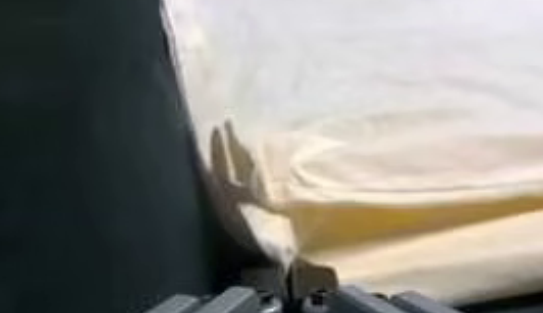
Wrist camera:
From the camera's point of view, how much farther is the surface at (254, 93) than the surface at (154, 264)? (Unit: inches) 3.1
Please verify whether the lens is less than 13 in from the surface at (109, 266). yes
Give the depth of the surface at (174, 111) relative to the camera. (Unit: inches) 12.7
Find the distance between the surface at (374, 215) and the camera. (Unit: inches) 10.1
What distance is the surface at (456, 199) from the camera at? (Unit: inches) 10.3
